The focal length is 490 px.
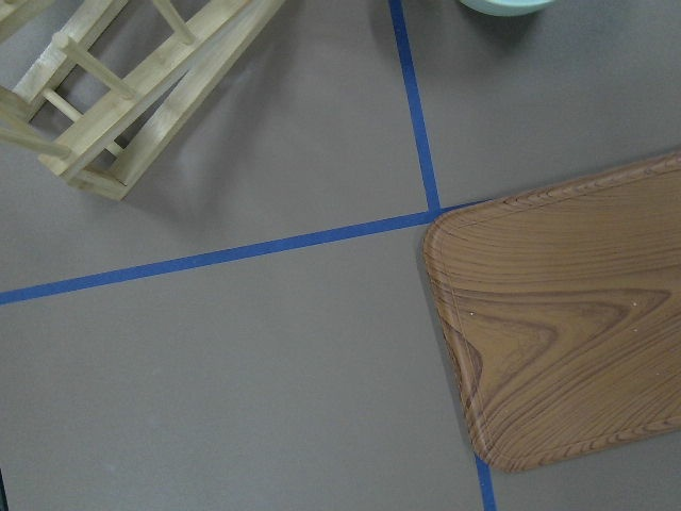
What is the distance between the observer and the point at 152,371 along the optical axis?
1.342 feet

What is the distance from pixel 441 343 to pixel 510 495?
137 millimetres

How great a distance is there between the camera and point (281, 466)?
0.41 metres

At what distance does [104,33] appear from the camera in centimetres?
41.0

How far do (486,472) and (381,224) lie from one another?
8.71 inches

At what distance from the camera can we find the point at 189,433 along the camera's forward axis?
40.9 cm

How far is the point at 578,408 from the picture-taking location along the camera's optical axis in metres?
0.39

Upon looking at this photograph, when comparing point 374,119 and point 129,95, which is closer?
point 129,95

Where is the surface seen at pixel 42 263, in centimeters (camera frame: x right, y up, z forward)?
(-24.8, -0.4, 41.0)

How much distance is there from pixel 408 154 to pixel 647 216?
7.74 inches

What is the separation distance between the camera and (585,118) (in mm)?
406

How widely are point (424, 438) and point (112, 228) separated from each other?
12.20 inches

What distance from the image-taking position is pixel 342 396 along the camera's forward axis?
408mm

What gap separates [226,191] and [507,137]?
0.23 meters

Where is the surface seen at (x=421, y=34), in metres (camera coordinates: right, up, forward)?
(0.067, 0.184, 0.408)

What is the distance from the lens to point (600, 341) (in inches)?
15.52

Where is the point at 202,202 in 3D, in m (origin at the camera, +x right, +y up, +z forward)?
(-0.114, 0.046, 0.409)

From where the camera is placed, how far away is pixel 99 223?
0.41 metres

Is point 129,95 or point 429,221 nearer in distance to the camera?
point 129,95

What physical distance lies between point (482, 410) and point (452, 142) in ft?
0.72

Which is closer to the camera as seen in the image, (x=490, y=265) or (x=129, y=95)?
(x=129, y=95)
